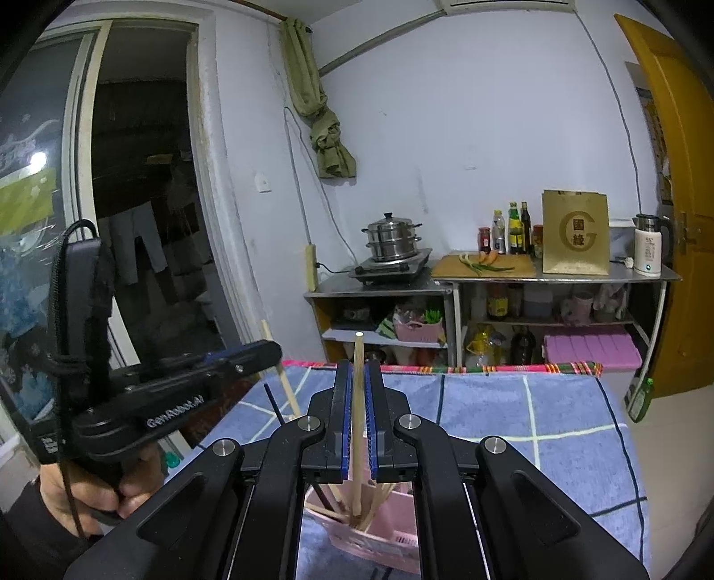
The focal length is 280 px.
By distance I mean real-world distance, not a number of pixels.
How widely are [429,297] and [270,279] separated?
0.729 metres

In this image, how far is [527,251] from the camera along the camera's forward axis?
3.878ft

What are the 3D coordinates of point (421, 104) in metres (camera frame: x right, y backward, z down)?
(0.365, -1.203, -1.078)

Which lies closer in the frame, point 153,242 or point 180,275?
point 153,242

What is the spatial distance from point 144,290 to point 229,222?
6.839 ft

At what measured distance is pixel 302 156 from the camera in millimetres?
1367

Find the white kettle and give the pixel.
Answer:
[647,249]

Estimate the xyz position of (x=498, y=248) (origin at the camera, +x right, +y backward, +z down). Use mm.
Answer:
(741, -1272, -264)

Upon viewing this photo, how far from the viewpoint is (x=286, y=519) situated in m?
0.045

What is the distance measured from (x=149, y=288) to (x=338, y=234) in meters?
2.232

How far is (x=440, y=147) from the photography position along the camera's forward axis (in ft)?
4.143

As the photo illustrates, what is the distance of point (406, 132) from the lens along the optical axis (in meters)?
1.315

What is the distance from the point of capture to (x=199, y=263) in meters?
2.801

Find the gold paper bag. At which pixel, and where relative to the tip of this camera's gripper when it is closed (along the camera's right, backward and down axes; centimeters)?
(575, 238), offset (80.7, -61.8, -26.1)

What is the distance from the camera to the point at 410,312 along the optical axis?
4.087ft

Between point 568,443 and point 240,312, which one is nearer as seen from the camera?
point 568,443

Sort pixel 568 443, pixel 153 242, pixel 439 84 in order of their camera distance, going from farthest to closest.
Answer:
pixel 153 242
pixel 439 84
pixel 568 443

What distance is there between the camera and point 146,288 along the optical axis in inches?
90.76

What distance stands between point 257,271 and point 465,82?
1456mm
